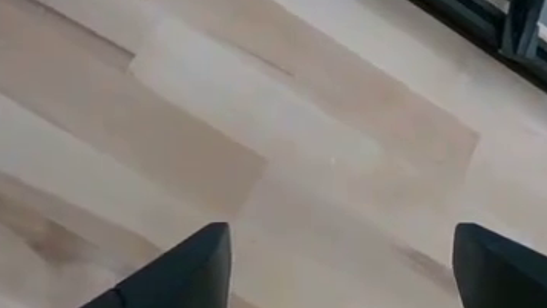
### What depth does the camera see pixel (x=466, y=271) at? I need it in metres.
Estimated at 0.098 m.

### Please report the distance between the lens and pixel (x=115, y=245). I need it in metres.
About 0.276 m from the camera.

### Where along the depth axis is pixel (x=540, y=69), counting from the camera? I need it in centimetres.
Looks like 31.1 cm.

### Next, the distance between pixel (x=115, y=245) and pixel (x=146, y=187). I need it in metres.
Looks like 0.035 m.

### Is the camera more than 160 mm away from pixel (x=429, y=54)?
Yes.

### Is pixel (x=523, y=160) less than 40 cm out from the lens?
Yes.

